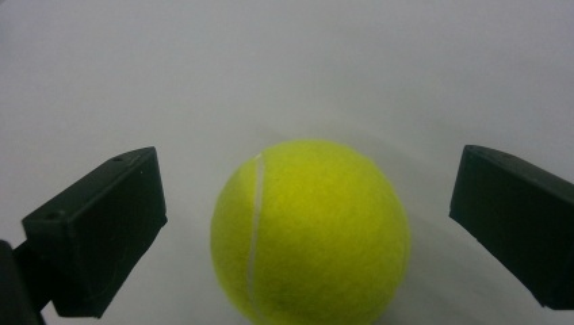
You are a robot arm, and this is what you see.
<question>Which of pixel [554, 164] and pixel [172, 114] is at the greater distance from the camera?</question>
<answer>pixel [172, 114]</answer>
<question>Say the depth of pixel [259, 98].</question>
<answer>~17.0 centimetres</answer>
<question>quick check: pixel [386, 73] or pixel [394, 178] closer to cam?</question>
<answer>pixel [394, 178]</answer>
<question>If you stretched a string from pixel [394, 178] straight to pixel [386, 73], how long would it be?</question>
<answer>~5.9 centimetres</answer>
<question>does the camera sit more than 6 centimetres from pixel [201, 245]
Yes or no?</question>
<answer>yes</answer>
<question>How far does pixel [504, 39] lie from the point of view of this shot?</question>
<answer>~14.9 centimetres</answer>
